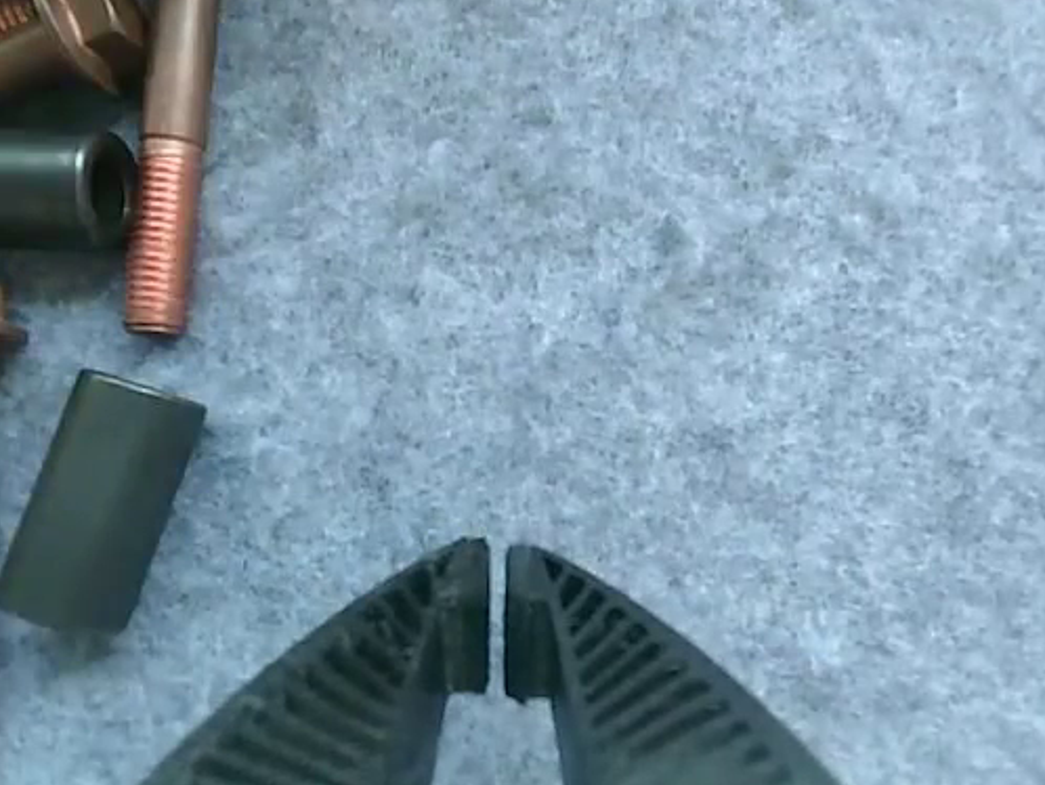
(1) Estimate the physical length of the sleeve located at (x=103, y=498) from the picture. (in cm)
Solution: The longest visible dimension of the sleeve located at (x=103, y=498) is 3.6 cm.
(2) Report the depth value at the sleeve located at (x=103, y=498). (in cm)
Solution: From the viewpoint of this photo, the sleeve located at (x=103, y=498) is 13.8 cm away.
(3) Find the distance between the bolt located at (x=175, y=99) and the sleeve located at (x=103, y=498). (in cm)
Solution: The Euclidean distance from the bolt located at (x=175, y=99) to the sleeve located at (x=103, y=498) measures 6.1 cm.
